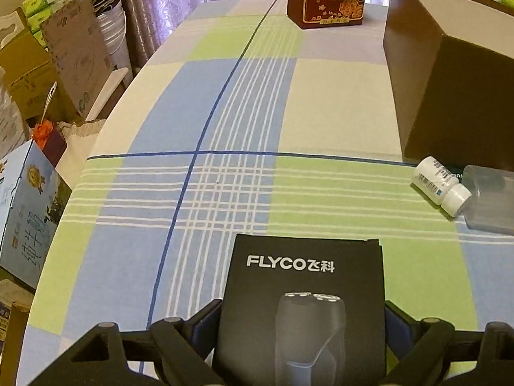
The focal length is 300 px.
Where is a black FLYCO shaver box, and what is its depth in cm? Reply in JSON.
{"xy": [305, 301], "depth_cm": 11.6}
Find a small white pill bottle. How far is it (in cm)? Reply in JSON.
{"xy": [441, 185], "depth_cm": 21.5}
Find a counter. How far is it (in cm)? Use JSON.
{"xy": [232, 133], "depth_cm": 26.4}
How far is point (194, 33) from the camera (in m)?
0.387
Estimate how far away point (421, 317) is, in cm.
18.2
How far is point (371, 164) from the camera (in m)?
0.250
